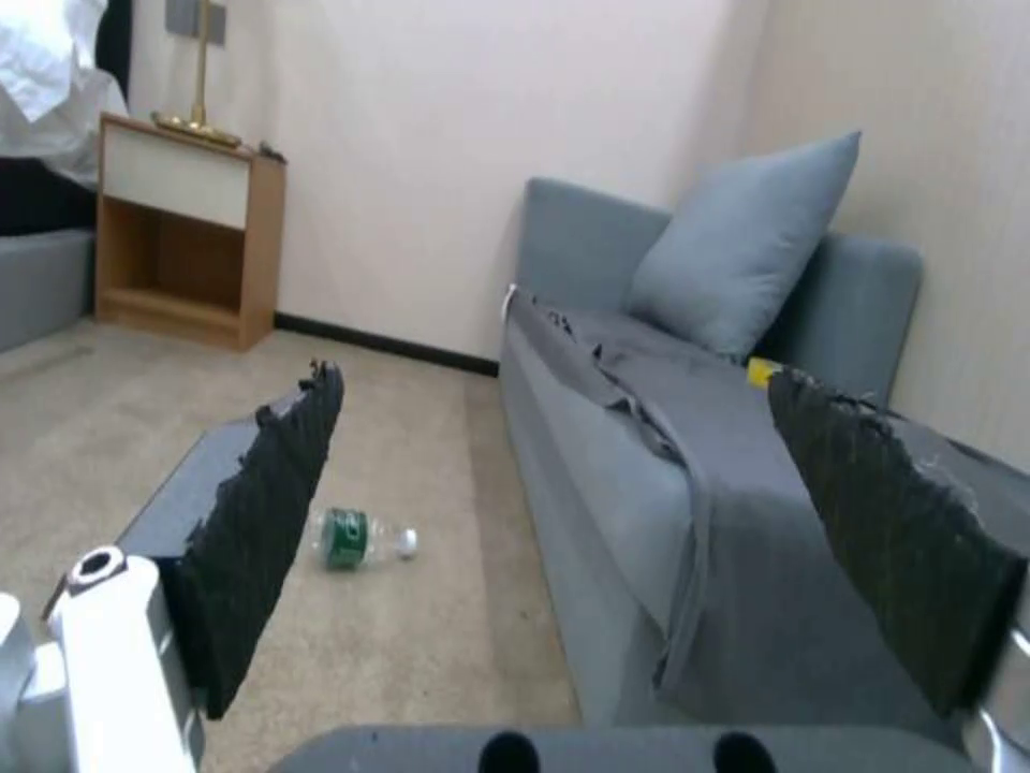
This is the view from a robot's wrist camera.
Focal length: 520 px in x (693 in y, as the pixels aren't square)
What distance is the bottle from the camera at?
79.2 centimeters
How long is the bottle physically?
15.8 centimeters
